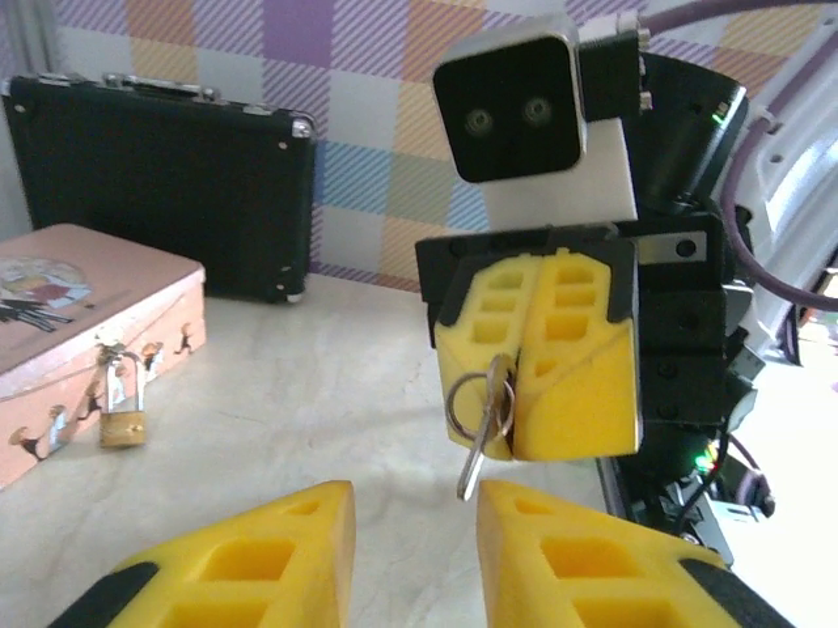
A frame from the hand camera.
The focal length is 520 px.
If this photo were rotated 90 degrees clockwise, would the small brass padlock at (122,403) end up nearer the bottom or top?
Top.

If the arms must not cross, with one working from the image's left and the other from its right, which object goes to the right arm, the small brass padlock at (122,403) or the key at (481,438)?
The key.

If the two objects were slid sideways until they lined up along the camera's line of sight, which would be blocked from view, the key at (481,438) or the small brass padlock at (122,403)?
The small brass padlock.

